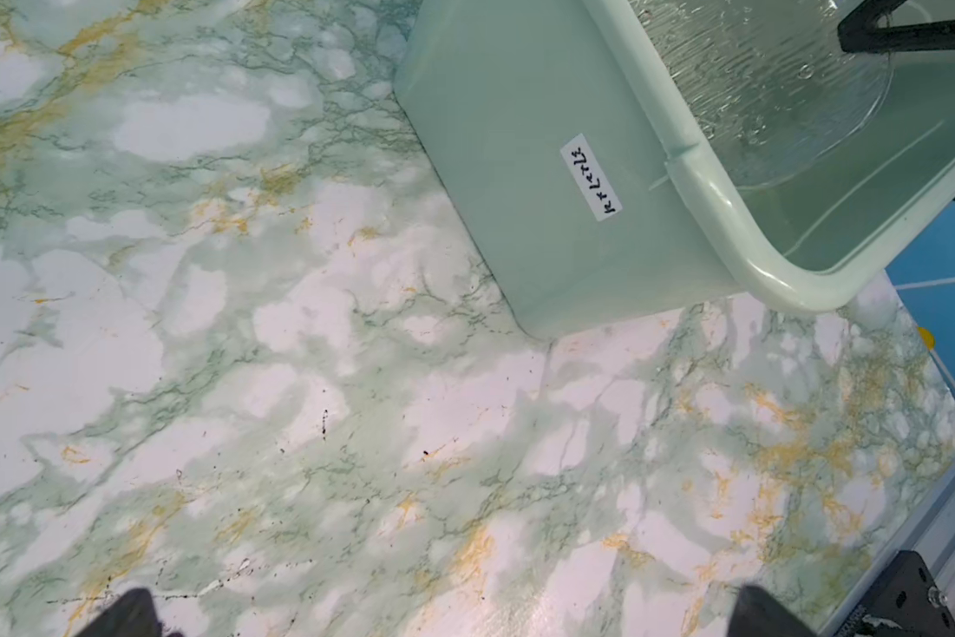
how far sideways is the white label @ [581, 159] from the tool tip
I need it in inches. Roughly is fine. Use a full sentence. The left/right gap between the gripper fingers and the white label @ [581, 159] measures 3 in to the right.
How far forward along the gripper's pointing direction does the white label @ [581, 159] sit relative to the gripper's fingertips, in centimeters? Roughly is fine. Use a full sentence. Only counting the approach direction, the white label @ [581, 159] is forward of the fingertip plane by 20 cm.
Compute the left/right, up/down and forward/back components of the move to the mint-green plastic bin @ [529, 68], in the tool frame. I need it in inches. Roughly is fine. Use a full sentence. The TCP reaches the mint-green plastic bin @ [529, 68] after a tool-frame translation of 2 in to the right, 2 in up and 9 in forward.
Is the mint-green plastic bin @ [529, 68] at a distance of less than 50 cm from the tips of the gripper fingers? Yes
